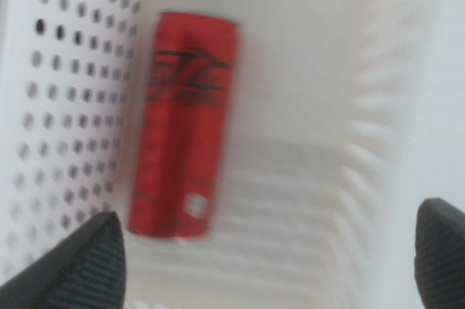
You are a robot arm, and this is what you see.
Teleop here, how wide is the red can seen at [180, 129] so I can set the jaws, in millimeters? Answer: 46 mm.
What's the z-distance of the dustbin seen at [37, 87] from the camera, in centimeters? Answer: 23 cm.
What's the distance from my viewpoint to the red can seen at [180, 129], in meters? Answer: 0.27 m.
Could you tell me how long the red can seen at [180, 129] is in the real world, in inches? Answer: 5 in.
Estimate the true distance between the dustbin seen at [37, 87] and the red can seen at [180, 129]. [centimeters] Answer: 8 cm.
